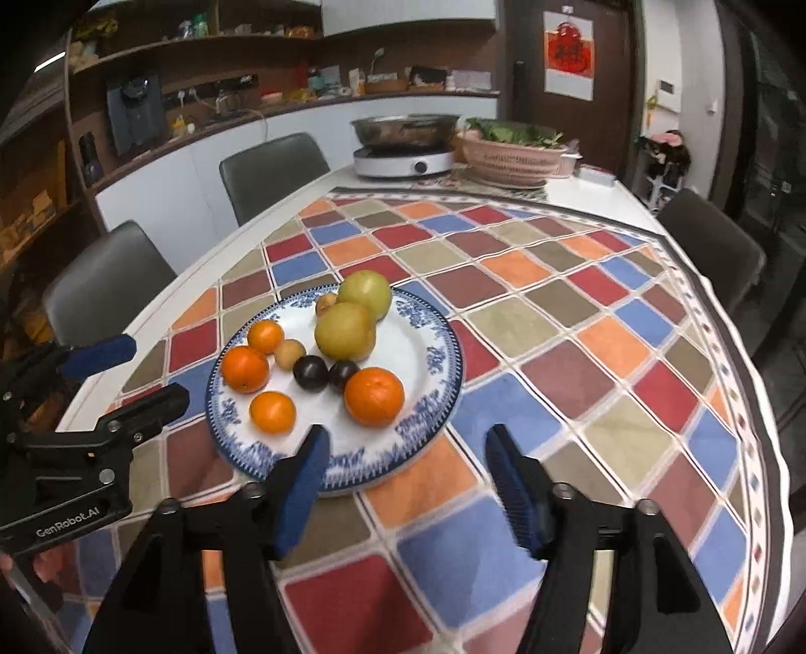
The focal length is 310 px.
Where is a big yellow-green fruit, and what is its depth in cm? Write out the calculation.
Position in the image: (367, 289)
Edges: (344, 280), (390, 303)
Size in the image = √((390 − 344)² + (303 − 280)²) = 51 px
Physical size ≈ 4.5 cm
Distance from the camera = focal length × physical size / size in the image = 310 × 4.5 / 51 = 27.4 cm
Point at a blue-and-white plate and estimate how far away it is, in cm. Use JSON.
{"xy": [418, 346], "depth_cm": 25.7}
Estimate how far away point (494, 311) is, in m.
0.294
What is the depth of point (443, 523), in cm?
16.3
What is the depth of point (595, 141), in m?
1.488
